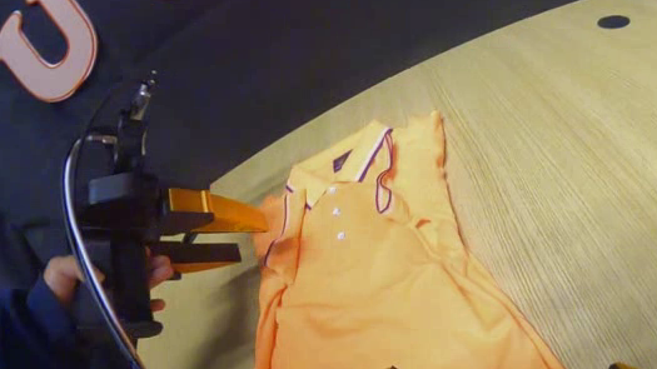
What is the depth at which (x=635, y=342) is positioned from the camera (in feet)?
0.617

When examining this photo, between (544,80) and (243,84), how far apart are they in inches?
20.03

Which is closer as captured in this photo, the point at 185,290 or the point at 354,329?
the point at 354,329

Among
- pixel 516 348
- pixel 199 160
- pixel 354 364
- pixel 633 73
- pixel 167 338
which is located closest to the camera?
pixel 516 348

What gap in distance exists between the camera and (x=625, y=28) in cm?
44.5

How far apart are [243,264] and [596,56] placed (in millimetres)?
585

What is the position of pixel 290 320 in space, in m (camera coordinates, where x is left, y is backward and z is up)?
(0.046, -0.384, -0.149)

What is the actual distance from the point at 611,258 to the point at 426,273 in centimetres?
15.5

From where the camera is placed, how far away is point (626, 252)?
0.774ft

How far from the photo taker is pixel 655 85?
1.091ft

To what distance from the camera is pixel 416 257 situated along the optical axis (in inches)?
13.80

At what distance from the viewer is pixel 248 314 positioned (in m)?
0.465

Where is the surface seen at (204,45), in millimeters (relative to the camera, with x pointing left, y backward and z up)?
(237, -644, 262)

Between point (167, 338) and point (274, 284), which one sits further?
point (167, 338)

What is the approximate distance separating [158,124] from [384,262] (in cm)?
58.8

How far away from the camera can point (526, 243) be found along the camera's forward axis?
303 millimetres

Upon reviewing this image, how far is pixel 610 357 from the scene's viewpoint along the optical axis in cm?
19.3

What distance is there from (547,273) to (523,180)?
0.123 metres

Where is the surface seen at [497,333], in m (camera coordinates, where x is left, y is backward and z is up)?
(-0.116, -0.254, -0.124)

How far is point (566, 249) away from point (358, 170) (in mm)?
307

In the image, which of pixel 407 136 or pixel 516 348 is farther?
pixel 407 136

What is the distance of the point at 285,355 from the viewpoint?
359 mm

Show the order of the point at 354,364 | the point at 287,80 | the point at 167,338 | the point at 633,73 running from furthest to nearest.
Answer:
the point at 287,80 → the point at 167,338 → the point at 633,73 → the point at 354,364
